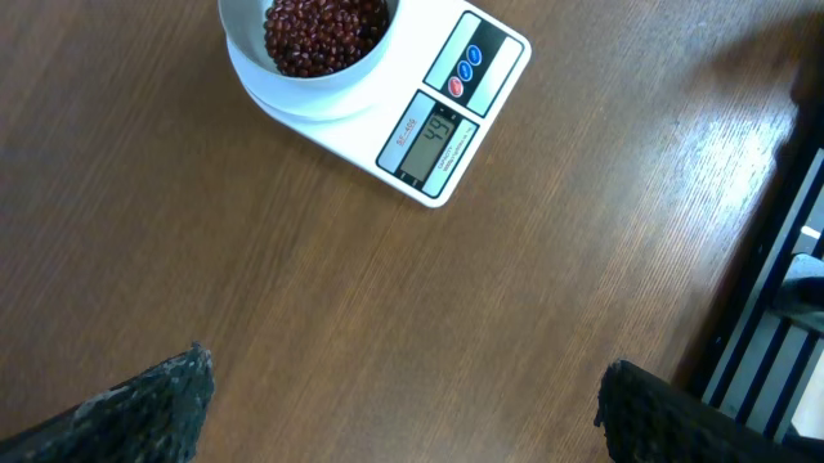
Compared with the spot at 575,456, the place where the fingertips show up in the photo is higher.
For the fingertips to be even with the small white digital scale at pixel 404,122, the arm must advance 254 mm.
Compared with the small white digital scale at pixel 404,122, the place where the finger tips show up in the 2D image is lower.
